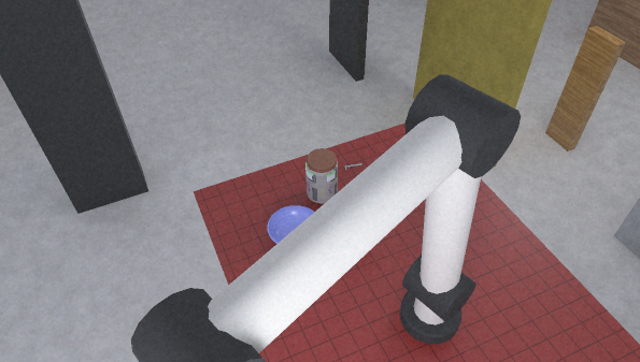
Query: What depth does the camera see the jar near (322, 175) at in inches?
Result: 44.7
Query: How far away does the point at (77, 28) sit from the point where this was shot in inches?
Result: 67.5
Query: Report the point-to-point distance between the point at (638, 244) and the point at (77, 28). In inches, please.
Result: 88.7
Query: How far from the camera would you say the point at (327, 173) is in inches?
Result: 44.7
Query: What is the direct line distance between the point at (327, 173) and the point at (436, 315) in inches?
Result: 15.3
